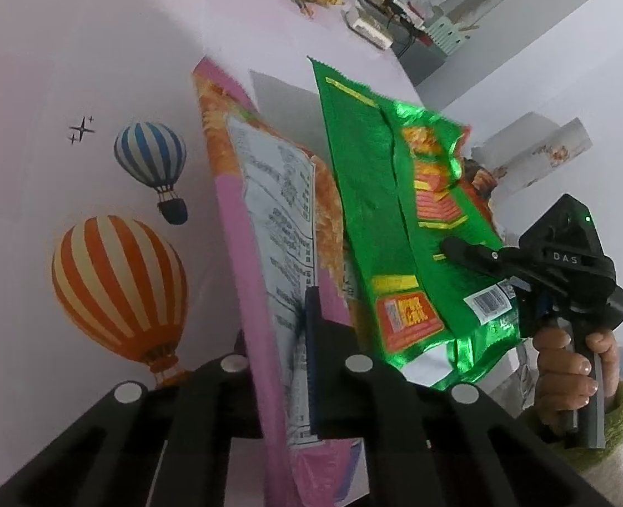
[request] Work out how far pixel column 83, row 0 is from pixel column 492, row 29. (Unit: mm)
[reply] About 1619 millimeters
[request] Need to know the nearer one: pixel column 356, row 418 or pixel column 165, row 182.
[reply] Pixel column 356, row 418
[request] Depth estimate for pixel column 83, row 0, please. (Unit: mm)
[reply] About 156 millimeters
[request] camera to pixel column 197, row 220 distance pls
(Unit: mm)
[reply] About 166 millimeters
